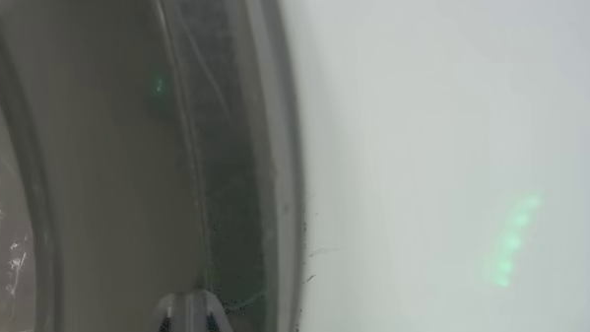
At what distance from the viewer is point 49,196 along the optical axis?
125 millimetres

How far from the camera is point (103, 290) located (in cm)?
12.5

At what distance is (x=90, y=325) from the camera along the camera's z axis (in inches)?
5.14

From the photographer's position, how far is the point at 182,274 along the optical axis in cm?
11.5

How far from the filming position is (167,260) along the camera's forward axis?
0.116 meters

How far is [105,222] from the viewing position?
12.0cm

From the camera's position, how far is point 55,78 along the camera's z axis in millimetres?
112

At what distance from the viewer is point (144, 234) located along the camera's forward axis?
0.116 meters

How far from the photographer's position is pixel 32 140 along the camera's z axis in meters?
0.121
